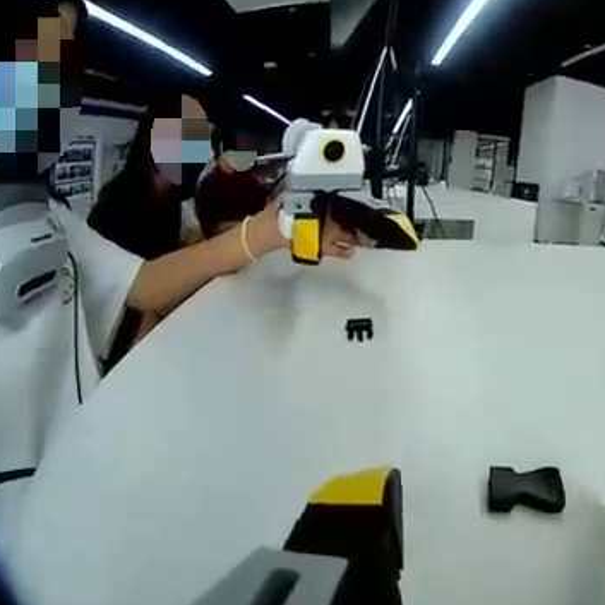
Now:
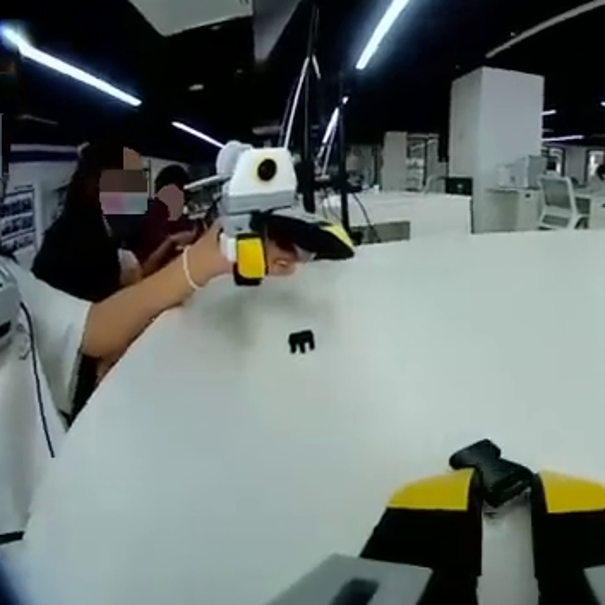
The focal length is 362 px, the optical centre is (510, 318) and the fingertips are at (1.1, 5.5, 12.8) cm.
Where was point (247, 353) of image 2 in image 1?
[297, 334]
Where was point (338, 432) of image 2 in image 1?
[384, 427]
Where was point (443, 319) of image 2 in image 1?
[502, 326]
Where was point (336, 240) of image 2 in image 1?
[400, 230]
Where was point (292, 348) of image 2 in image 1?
[349, 335]
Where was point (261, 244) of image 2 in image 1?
[318, 226]
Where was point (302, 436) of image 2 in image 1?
[346, 426]
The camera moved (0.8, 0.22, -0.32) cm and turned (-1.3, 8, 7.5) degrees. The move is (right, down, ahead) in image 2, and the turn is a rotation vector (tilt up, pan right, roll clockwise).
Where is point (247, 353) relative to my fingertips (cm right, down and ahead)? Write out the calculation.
Same point in image 1: (297, 334)
Lens distortion: too large to triangulate
Depth by eye ~ 21.4 cm
Right of the camera ~ -19.3 cm
Down from the camera ~ 2.6 cm
Offset = (right, down, depth) - fingertips = (-19.3, 2.6, 21.4) - (1.1, 5.5, 12.8) = (-20.4, -2.9, 8.6) cm
Between the fingers? no
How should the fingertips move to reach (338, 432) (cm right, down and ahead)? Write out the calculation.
Same point in image 1: (384, 427)
Lens distortion: too large to triangulate
Depth by eye ~ 15.3 cm
Right of the camera ~ -8.2 cm
Down from the camera ~ 5.5 cm
Offset = (right, down, depth) - fingertips = (-8.2, 5.5, 15.3) - (1.1, 5.5, 12.8) = (-9.3, 0.0, 2.5) cm
Between the fingers? no
